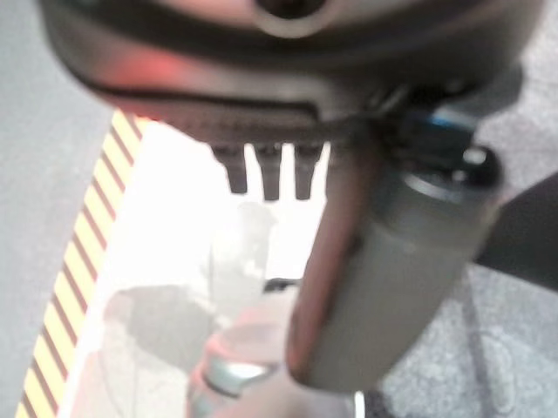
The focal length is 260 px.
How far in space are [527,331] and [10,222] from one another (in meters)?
0.97

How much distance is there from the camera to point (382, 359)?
69 millimetres

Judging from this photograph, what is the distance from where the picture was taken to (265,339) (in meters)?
0.17

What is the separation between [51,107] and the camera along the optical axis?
21.07 inches

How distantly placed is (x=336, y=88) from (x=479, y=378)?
59.0cm

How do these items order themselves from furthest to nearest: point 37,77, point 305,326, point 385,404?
point 37,77 → point 385,404 → point 305,326

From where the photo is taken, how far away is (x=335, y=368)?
0.07 m

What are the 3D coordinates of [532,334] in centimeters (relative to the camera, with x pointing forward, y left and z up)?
(46.7, -43.1, -20.6)

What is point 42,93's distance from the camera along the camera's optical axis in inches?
21.25

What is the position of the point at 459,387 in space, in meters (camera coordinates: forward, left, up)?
(0.445, -0.284, -0.285)

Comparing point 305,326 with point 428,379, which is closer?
point 305,326

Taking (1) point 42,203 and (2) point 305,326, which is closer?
(2) point 305,326

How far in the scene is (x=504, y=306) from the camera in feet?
1.56

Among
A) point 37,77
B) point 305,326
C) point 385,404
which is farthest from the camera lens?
point 37,77

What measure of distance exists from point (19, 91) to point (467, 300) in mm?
985

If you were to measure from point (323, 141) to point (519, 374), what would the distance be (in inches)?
24.34

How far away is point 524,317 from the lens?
1.549ft

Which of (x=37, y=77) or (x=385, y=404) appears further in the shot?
(x=37, y=77)

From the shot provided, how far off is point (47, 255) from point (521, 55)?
66.6 centimetres

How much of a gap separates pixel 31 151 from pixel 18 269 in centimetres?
23.2

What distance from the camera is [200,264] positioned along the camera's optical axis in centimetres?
48.4

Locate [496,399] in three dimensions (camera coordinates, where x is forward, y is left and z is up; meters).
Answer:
(0.444, -0.350, -0.306)

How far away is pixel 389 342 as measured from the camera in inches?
2.52
